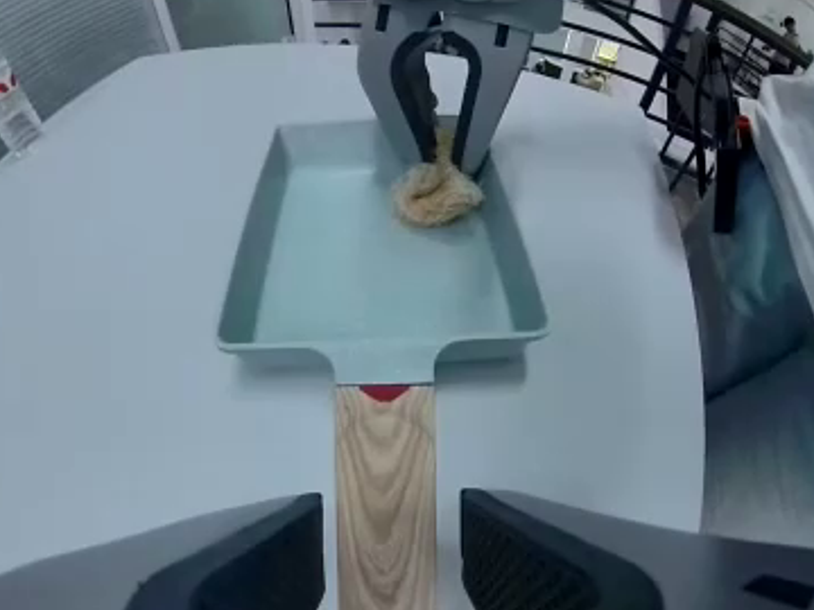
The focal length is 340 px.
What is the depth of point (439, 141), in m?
0.21
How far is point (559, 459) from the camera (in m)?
0.15
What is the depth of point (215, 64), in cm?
42.1
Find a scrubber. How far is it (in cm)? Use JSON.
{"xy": [437, 195], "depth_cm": 20.0}
